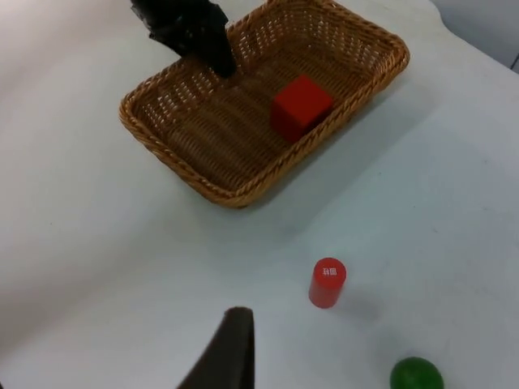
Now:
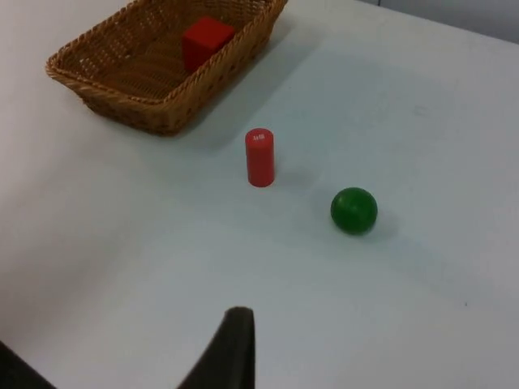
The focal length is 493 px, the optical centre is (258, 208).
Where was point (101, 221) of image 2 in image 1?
[147, 308]
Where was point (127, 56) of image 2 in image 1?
[211, 91]
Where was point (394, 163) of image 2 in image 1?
[478, 313]
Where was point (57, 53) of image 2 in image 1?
[136, 90]
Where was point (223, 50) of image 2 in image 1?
[315, 132]
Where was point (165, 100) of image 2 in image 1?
[238, 193]
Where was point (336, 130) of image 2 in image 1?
[421, 247]
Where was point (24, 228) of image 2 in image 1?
[71, 296]
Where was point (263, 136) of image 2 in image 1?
[334, 271]
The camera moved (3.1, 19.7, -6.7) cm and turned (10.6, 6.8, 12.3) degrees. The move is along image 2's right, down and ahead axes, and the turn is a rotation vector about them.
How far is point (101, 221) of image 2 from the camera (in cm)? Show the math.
Match in image 1: (147, 308)
Lens distortion: small
Corrected for the turn = (147, 308) rotated by (-10.6, -6.8, -12.3) degrees = (112, 443)
Disparity in y = 443 - 221 = 222 px
Pixels from centre = 443 - 208 = 235 px
Depth = (focal length * move down - pixels from centre * move ahead) / disparity = (493 * 19.7 - 235 * (-6.7)) / 222 = (9712.1 - (-1574.5)) / 222 = 11286.6 / 222 = 50.8 cm
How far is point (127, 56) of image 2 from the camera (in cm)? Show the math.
Match in image 1: (211, 91)
Lens distortion: small
Corrected for the turn = (211, 91) rotated by (-10.6, -6.8, -12.3) degrees = (139, 201)
Disparity in y = 201 - 56 = 145 px
Pixels from centre = 201 - 208 = -7 px
Depth = (focal length * move down - pixels from centre * move ahead) / disparity = (493 * 19.7 - (-7) * (-6.7)) / 145 = (9712.1 - 46.9) / 145 = 9665.2 / 145 = 66.7 cm
